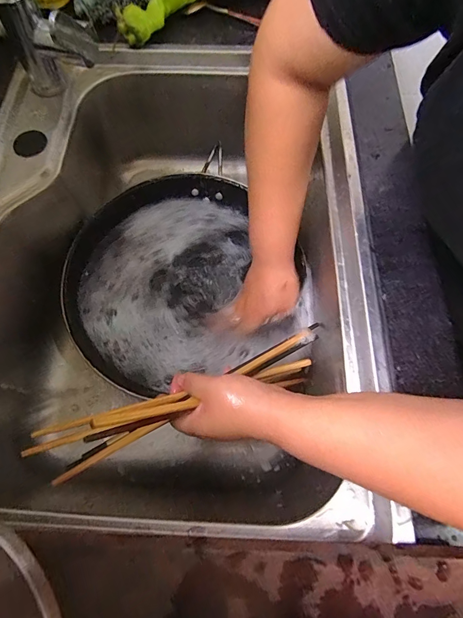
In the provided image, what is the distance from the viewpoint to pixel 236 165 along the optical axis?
0.600 meters

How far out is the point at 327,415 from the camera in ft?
0.941

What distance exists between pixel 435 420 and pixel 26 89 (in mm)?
560

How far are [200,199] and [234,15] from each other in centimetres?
26.0

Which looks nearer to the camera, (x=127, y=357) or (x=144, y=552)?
(x=144, y=552)

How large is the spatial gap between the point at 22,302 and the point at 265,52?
1.316 ft

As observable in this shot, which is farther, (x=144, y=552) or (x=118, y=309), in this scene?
(x=118, y=309)

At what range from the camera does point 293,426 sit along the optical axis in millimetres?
291

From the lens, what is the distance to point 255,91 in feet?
1.110

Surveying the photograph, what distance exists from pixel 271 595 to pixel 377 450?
0.379 feet

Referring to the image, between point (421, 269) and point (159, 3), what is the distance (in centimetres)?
47.3

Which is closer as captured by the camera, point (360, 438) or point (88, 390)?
point (360, 438)

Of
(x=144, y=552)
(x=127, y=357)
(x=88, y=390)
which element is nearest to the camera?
(x=144, y=552)

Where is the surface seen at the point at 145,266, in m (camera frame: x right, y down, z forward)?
(-0.128, -0.063, 0.516)

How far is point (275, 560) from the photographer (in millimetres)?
259

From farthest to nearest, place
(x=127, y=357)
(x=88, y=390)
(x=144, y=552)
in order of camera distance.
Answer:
(x=88, y=390) → (x=127, y=357) → (x=144, y=552)

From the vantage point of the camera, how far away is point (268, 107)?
339 millimetres

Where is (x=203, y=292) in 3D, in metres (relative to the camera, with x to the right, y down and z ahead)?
(-0.044, -0.027, 0.536)

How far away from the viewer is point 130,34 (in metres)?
0.427

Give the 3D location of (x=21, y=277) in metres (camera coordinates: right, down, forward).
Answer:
(-0.272, -0.042, 0.445)

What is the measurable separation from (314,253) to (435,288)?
129 millimetres

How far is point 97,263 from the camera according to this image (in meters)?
0.497

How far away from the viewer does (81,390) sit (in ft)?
1.643
